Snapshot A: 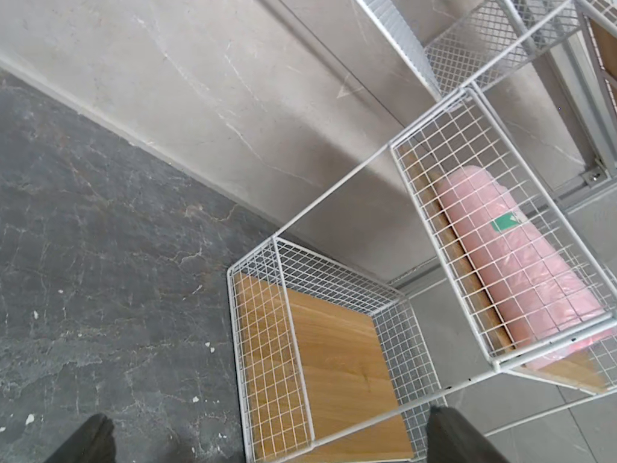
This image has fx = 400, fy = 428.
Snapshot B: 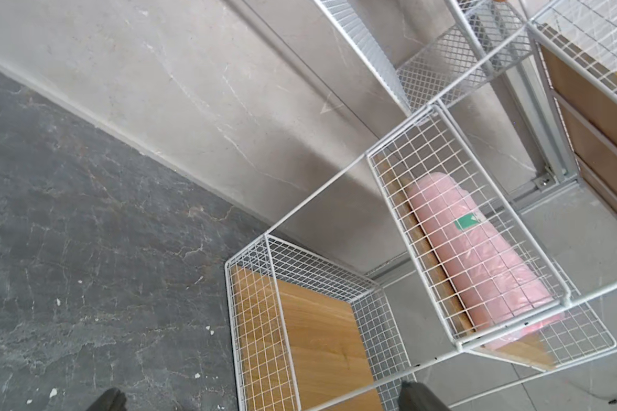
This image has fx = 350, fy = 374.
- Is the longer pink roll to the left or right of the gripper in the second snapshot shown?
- Right
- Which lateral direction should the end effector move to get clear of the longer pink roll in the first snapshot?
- Left
